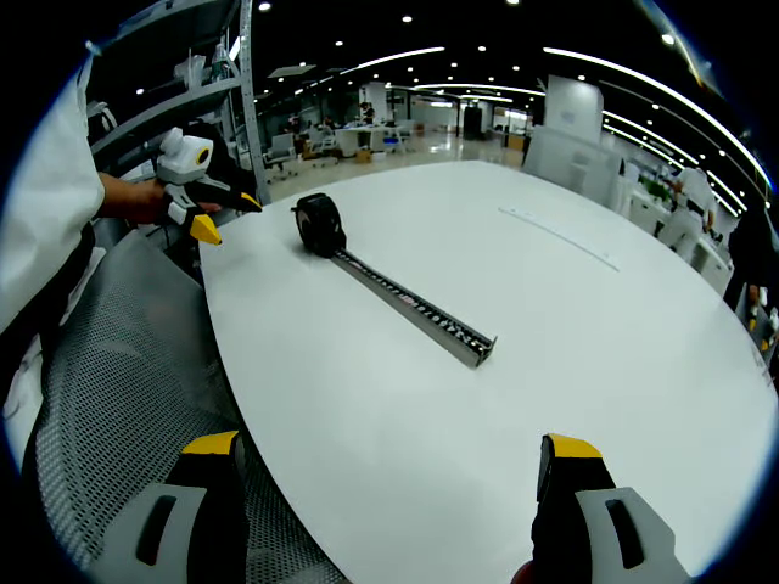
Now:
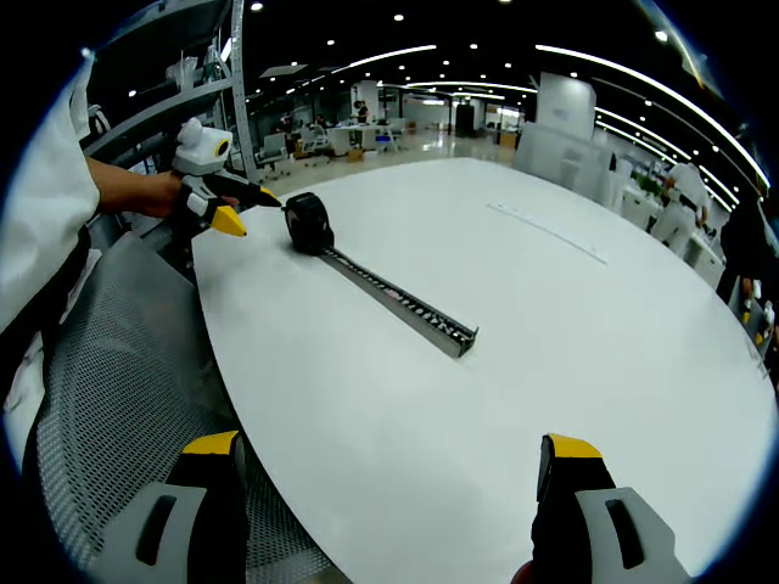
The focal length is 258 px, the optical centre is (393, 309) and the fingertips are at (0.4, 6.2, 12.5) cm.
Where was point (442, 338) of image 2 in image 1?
[459, 347]
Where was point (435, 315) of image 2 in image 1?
[451, 323]
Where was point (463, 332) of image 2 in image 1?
[481, 341]
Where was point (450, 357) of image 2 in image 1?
[467, 365]
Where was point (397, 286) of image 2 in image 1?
[412, 292]
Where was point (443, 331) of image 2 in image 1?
[461, 340]
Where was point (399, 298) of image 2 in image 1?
[415, 304]
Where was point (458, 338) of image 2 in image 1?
[476, 348]
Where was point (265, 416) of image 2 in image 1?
[269, 417]
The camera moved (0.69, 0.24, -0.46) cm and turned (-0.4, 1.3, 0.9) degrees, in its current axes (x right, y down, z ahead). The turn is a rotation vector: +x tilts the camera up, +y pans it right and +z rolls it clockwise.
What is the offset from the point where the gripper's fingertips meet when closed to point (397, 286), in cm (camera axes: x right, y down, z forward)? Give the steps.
In image 1: (412, 292)
Lens distortion: small
With the camera's turn undone = (412, 292) rotated by (0.4, -1.3, -0.9) degrees = (406, 290)
Disparity in x = 406 - 397 = 9 px, too small to triangulate
Depth by eye: about 28.6 cm
Right of the camera = (x - centre x) * depth / focal length = (397 - 393) * 28.6 / 258 = 0.4 cm
Down from the camera = (y - centre y) * depth / focal length = (286 - 309) * 28.6 / 258 = -2.5 cm
From the fingertips = (right, down, depth) - fingertips = (0.4, -2.5, 28.6) - (0.4, 6.2, 12.5) = (0.0, -8.7, 16.1) cm
Would closing now pinch that exact spot? no
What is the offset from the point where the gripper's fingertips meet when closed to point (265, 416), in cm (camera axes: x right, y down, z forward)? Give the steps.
In image 1: (269, 417)
Lens distortion: too large to triangulate
Depth by eye: about 18.0 cm
Right of the camera: about -10.5 cm
Down from the camera: about 8.8 cm
From the fingertips = (right, down, depth) - fingertips = (-10.5, 8.8, 18.0) - (0.4, 6.2, 12.5) = (-10.9, 2.6, 5.5) cm
Would closing now pinch that exact spot? no
